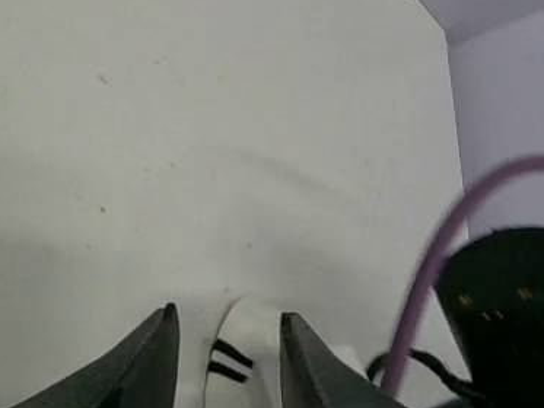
Question: Which would the camera see as farther away: the surface at (438, 10) or the surface at (315, 214)?
Answer: surface at (438, 10)

Question: Depth of the surface at (543, 260) from the viewer? [cm] A rough figure will do. Leave out the unit.
Answer: 21

Question: How far into the scene is the surface at (363, 111), counting from the camera? [cm] A rough figure will do. Leave out the unit.
Answer: 59

Question: Tell me how far into the scene the surface at (535, 76) sits, measured from the camera. [cm] A rough figure will do. Leave out the unit.
Answer: 83

Question: Which is nearer to the camera, would you say: the surface at (331, 292) or the surface at (159, 407)?
Answer: surface at (159, 407)

Question: What's the spatial distance between the surface at (363, 111) and the surface at (535, 76)? [cm] A rough figure will do. Leave out the unit.
Answer: 38

Question: How far is the surface at (543, 260) to the surface at (438, 10)? [cm] A rough figure will do. Leave out the unit.
Answer: 71

